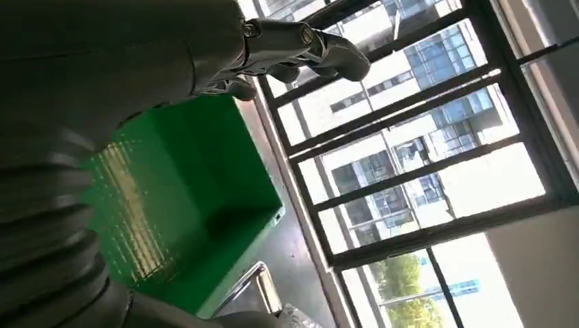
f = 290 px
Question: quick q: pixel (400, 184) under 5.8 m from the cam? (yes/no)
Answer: Yes

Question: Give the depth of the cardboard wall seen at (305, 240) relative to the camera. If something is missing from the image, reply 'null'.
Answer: null

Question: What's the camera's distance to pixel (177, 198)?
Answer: Pixel (177, 198) has a depth from the camera of 0.49 m.

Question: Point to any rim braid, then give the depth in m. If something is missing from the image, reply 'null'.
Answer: null

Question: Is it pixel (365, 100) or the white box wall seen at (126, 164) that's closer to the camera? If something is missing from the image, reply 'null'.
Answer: null

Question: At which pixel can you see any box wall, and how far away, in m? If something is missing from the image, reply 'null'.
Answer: (185, 184), 0.52 m

